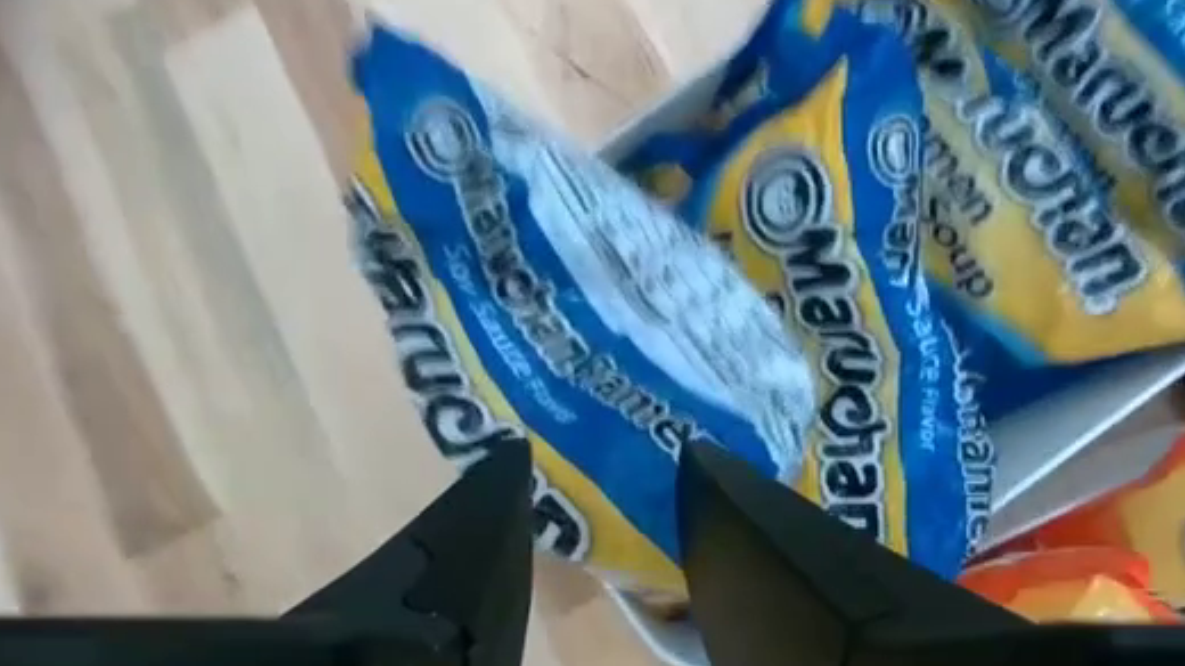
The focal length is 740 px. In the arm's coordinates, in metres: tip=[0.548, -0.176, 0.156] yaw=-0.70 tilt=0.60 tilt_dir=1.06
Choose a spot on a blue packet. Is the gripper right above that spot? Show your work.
Blue packet: at (584, 398)
Going straight down, the gripper lands at: (616, 480)
Error right in the picture ≈ -0.006 m
Error up in the picture ≈ 0.015 m
Picture right, in the arm's axes = (cos(yaw), sin(yaw)) = (cos(-0.70), sin(-0.70)) = (0.765, -0.644)
Picture up, in the arm's axes = (-sin(yaw), cos(yaw)) = (0.644, 0.765)
Move = error right * picture right + error up * picture up = -0.006 * (0.765, -0.644) + 0.015 * (0.644, 0.765) = (0.005, 0.015) m
Target = tip + move = (0.548, -0.176) + (0.005, 0.015) = (0.553, -0.161) m
Distance to move = sqrt(0.005^2 + 0.015^2) = 0.016 m
Lined up (within 0.02 m)? 0.016 < 0.02, so yes
